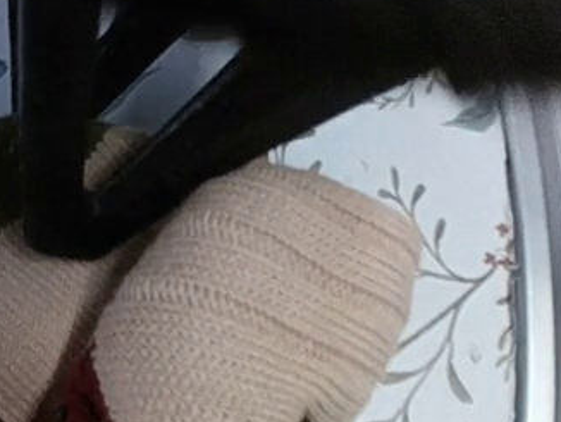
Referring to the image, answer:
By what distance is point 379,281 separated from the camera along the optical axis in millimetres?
97

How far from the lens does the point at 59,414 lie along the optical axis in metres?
0.084

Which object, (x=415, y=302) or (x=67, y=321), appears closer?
(x=67, y=321)

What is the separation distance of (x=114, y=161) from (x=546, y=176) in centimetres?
13.0

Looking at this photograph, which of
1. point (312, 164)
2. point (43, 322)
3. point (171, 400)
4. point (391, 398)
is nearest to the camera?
point (171, 400)

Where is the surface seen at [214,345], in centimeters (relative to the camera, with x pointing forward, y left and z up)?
(7.9, 0.9, -1.8)

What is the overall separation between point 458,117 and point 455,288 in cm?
5.5

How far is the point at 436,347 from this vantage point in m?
0.138

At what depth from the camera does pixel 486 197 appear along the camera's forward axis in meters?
0.161

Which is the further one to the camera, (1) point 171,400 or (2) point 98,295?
(2) point 98,295

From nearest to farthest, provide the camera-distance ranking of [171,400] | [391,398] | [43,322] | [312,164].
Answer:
[171,400]
[43,322]
[391,398]
[312,164]

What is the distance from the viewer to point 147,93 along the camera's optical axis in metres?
0.150

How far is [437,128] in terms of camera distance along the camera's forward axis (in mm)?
169

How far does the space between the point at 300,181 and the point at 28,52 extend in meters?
0.047

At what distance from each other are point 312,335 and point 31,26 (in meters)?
0.061

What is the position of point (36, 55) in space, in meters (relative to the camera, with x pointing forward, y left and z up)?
(0.079, 0.036, 0.023)

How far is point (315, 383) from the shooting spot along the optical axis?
8.7cm

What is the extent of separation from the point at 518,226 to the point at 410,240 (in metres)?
0.073

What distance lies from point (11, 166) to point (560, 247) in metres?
0.147

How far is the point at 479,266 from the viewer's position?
0.151 meters

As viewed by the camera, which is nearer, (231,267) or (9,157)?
(231,267)

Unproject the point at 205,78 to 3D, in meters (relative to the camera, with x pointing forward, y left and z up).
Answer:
(0.156, 0.020, 0.036)

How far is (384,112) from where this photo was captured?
16.6 cm
